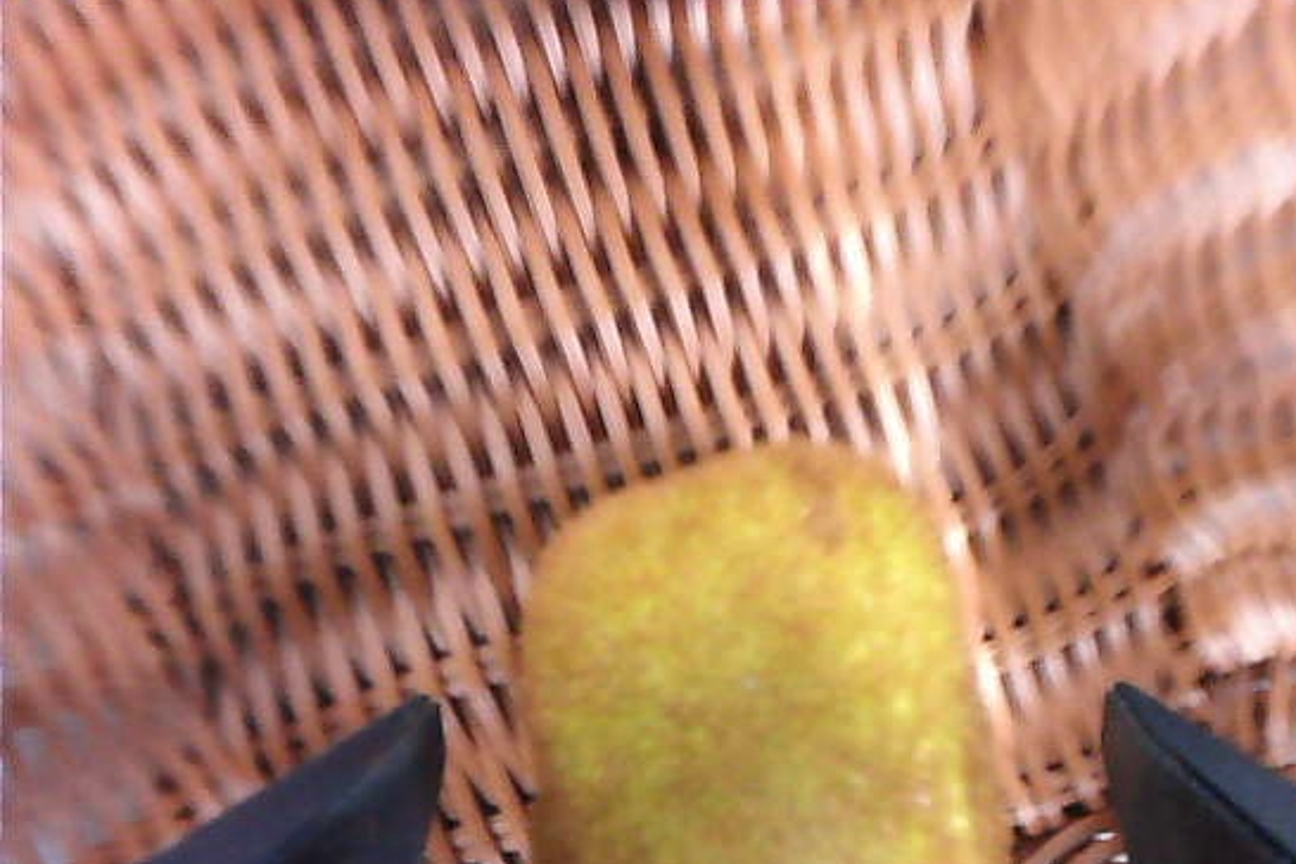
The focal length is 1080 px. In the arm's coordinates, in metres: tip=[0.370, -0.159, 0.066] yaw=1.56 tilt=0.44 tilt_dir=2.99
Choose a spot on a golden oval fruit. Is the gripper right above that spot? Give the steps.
Golden oval fruit: at (760, 746)
Going straight down, the gripper lands at: (785, 720)
Offset right in the picture ≈ -0.004 m
Offset up in the picture ≈ 0.000 m
Picture right, in the arm's axes = (cos(yaw), sin(yaw)) = (cos(1.56), sin(1.56)) = (0.011, 1.000)
Picture up, in the arm's axes = (-sin(yaw), cos(yaw)) = (-1.000, 0.011)
Move = offset right × picture right + offset up × picture up = -0.004 × (0.011, 1.000) + 0.000 × (-1.000, 0.011) = (0.000, -0.004) m
Target = tip + move = (0.370, -0.159) + (0.000, -0.004) = (0.370, -0.163) m
Length of the move = √(0.000² + (-0.004)²) = 0.004 m
Lined up (within 0.02 m)? 0.004 < 0.02, so yes
